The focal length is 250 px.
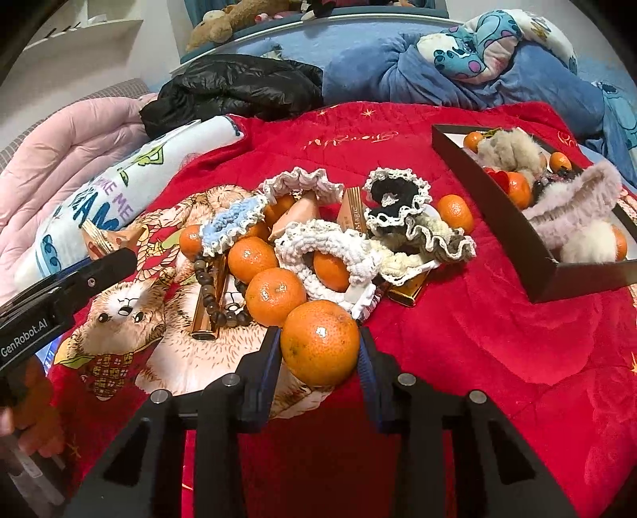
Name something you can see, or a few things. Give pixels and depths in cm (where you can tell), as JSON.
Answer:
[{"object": "dark rectangular box", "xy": [497, 207], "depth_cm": 16.2}, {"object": "red blanket", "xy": [497, 338], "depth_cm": 11.2}, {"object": "gold bar-shaped packet", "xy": [408, 289], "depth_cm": 14.8}, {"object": "pale furry band", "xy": [573, 199]}, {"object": "mandarin", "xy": [321, 342], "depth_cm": 9.9}, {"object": "white crocheted scrunchie", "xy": [327, 247], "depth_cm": 14.1}]

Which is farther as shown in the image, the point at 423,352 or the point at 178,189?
the point at 178,189

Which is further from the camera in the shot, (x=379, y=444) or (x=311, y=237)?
(x=311, y=237)

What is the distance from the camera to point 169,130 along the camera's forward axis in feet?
2.350

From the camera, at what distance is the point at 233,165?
1.281 ft

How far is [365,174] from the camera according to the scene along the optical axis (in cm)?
28.4

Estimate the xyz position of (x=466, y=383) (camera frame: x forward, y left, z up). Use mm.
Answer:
(102, -78, -59)

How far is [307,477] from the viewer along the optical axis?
0.283 feet

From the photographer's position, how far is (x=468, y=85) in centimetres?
44.9

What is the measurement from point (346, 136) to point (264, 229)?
12.72 inches

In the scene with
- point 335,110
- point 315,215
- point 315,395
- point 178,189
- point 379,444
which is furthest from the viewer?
point 335,110

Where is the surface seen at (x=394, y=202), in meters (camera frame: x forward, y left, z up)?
(0.147, -0.049, 0.044)

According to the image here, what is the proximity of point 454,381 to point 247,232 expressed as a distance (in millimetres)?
166

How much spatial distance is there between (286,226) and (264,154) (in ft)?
1.018

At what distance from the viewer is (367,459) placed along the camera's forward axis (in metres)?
0.088

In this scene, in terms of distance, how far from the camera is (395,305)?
0.495 ft

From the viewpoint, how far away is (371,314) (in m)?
0.151

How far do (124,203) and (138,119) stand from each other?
814 millimetres
